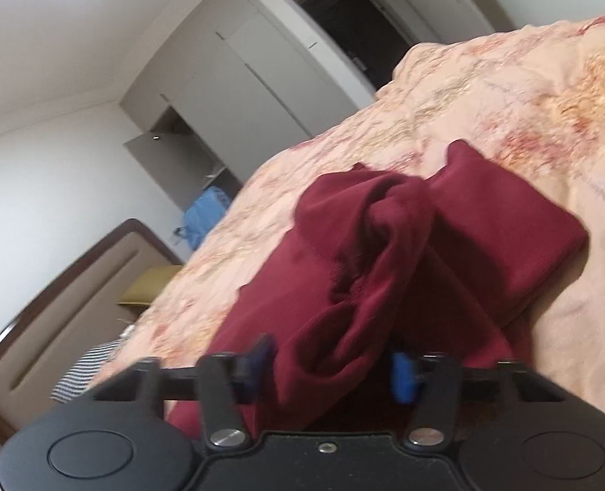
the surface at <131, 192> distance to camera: 2.61 m.
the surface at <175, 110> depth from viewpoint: 3.11 m.
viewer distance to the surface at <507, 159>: 0.22 m.
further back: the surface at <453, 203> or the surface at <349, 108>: The surface at <349, 108>.
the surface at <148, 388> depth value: 0.07 m.
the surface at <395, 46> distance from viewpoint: 3.59 m.
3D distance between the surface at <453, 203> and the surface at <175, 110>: 3.52 m.
